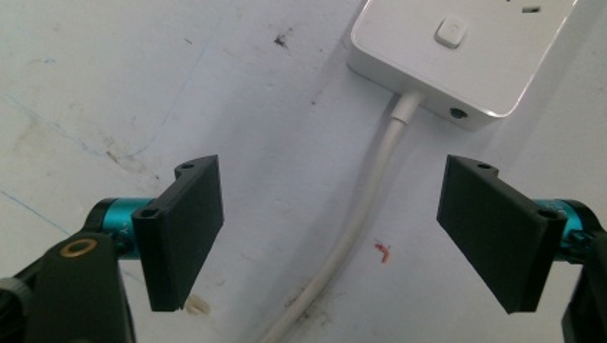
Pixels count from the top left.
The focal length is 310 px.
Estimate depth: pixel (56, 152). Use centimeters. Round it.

20cm

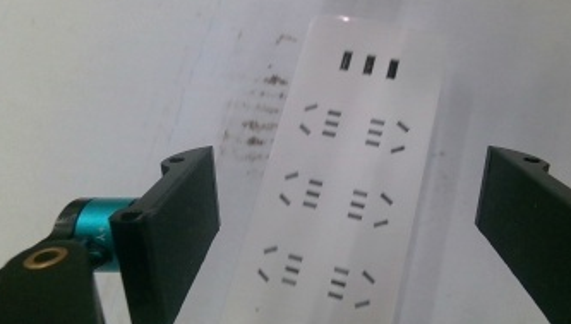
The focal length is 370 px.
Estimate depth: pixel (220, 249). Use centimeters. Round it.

24cm

